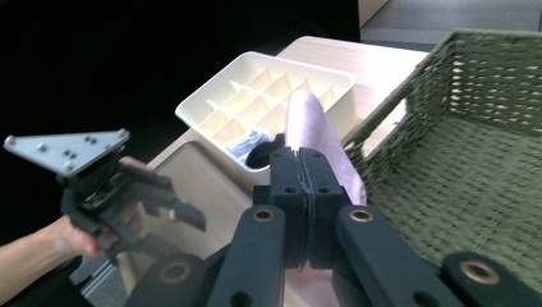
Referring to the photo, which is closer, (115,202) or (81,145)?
(81,145)

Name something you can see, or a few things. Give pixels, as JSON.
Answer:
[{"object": "sock", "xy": [313, 134]}]

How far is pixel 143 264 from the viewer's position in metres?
0.41

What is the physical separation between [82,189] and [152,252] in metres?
0.09

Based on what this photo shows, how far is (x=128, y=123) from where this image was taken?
123.3 centimetres

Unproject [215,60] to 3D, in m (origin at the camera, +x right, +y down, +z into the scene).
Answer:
(-0.275, -0.459, 1.385)

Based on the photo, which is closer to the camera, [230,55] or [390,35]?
[230,55]

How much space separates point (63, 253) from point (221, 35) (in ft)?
4.00

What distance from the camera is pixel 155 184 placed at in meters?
0.30

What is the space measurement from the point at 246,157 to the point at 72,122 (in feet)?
3.45

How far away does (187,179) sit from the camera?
0.50 meters

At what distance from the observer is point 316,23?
1.53 metres

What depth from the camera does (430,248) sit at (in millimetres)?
273

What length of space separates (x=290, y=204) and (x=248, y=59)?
0.54 metres

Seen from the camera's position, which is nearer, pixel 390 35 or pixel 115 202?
pixel 115 202

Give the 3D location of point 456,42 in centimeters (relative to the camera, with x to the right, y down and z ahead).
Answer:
(20.6, -12.1, 30.5)

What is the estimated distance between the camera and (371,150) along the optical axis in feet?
1.26

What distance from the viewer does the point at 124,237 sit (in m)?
0.25
